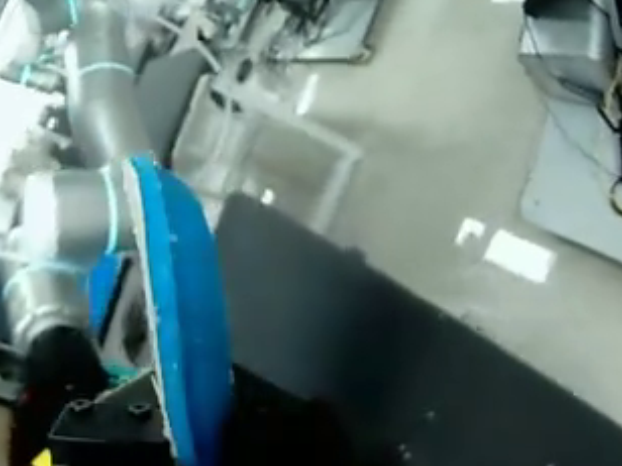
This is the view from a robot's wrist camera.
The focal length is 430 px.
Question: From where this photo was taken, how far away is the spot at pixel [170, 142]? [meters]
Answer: It's 1.258 m away.

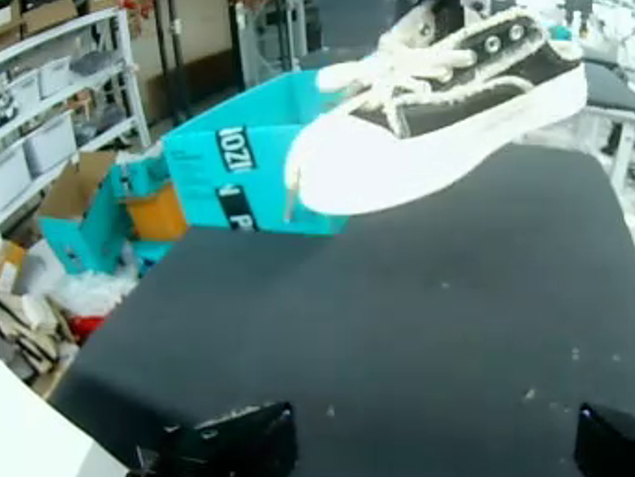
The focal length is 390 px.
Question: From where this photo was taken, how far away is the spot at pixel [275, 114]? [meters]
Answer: It's 0.821 m away.

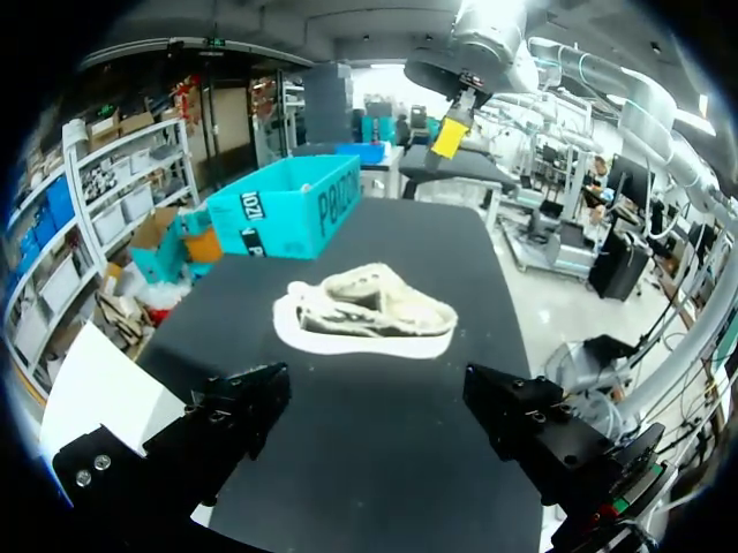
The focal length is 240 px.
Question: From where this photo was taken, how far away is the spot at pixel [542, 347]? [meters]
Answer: It's 1.149 m away.

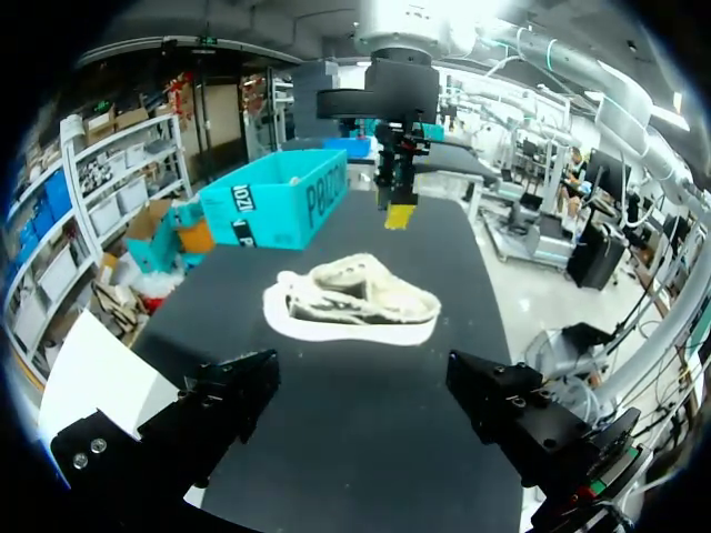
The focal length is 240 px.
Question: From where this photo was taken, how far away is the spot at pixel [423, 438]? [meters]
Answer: It's 0.221 m away.

